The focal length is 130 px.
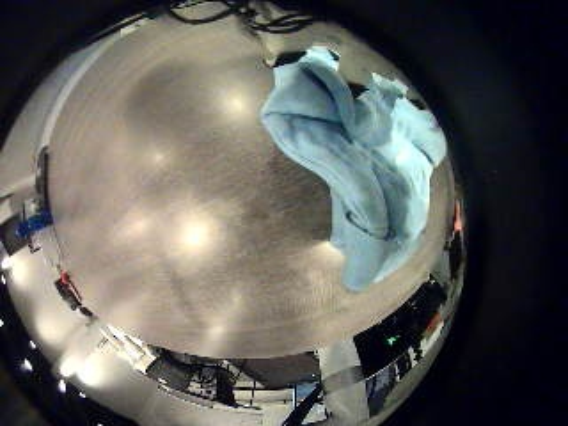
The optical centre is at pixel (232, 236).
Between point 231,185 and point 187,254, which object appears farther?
point 187,254

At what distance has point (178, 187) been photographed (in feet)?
0.36

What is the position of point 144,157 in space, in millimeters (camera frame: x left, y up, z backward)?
(87, 80, -106)

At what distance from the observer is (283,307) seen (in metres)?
0.13

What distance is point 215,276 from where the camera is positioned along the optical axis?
13.4 cm

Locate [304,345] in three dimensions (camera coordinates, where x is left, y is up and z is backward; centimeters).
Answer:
(-11.3, -16.9, -15.1)

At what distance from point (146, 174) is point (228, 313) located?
0.595ft

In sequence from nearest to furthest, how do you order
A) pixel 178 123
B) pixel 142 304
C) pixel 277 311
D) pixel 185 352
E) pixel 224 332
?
pixel 178 123 < pixel 277 311 < pixel 224 332 < pixel 142 304 < pixel 185 352

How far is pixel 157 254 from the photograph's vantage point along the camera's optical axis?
5.60 inches

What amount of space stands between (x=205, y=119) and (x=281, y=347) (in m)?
0.29

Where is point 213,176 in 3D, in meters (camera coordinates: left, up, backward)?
(0.014, 0.048, -0.101)

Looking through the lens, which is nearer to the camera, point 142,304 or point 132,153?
point 132,153

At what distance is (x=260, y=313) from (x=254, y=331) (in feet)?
0.13

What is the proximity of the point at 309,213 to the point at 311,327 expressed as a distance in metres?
0.15

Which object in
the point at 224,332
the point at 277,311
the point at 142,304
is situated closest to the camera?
the point at 277,311

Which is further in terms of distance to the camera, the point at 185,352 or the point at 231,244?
the point at 185,352

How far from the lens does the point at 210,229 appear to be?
117 millimetres

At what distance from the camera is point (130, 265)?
0.538 ft

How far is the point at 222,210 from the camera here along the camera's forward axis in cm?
10.9

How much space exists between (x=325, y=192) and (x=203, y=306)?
0.583 feet

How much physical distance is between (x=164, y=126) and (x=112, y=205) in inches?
4.71

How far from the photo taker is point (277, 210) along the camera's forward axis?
0.326 feet

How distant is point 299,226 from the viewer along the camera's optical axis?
0.328 ft
